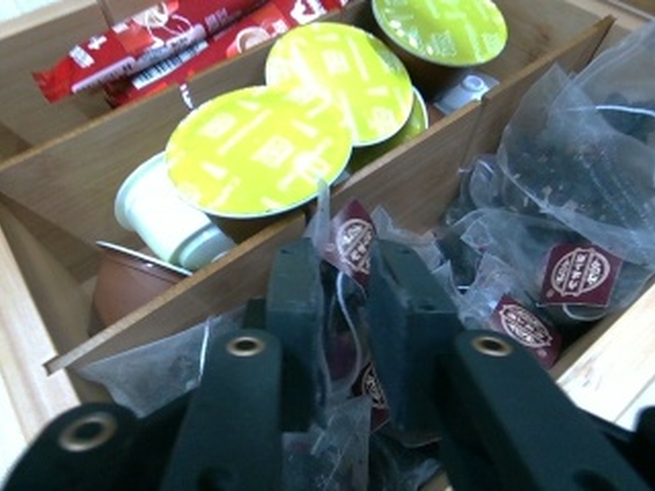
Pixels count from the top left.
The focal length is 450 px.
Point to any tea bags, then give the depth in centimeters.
[576, 193], 13 centimeters
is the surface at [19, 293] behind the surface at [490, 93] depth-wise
no
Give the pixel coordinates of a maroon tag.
[355, 244]
